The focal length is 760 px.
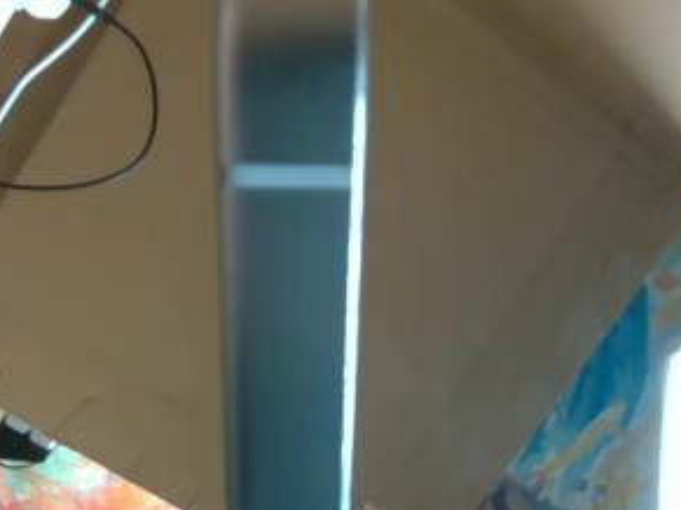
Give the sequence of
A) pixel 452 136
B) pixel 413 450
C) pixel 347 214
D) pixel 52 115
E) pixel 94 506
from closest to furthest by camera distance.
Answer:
pixel 347 214 → pixel 52 115 → pixel 452 136 → pixel 413 450 → pixel 94 506

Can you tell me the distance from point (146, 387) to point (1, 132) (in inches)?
15.52

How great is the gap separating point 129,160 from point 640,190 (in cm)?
67.8

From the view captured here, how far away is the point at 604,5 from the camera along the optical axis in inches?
31.25

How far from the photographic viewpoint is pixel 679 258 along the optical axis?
2819mm

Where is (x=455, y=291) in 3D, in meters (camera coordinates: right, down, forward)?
(0.155, 0.051, 1.051)

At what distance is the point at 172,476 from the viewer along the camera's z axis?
1043mm

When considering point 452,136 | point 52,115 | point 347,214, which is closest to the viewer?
point 347,214

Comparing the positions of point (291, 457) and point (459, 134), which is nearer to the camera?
point (291, 457)

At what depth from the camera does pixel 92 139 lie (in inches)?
37.69

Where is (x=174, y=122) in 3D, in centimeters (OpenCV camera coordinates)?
(-21.2, -16.6, 96.4)

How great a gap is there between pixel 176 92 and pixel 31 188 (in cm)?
22.1

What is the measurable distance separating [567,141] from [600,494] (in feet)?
7.509

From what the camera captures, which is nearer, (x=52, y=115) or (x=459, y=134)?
(x=52, y=115)

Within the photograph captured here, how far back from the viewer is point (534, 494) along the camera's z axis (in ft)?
9.511

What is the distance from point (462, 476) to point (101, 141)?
688 mm

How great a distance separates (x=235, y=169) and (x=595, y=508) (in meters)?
3.204

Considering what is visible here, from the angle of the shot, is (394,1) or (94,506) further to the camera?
(94,506)

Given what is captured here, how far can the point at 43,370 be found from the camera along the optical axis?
1002mm

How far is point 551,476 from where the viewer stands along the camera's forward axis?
2900 mm

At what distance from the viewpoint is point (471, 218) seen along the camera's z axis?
1035mm

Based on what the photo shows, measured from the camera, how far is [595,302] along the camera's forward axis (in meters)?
1.078

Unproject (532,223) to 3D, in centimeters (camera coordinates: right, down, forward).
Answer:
(25.6, -4.1, 104.6)
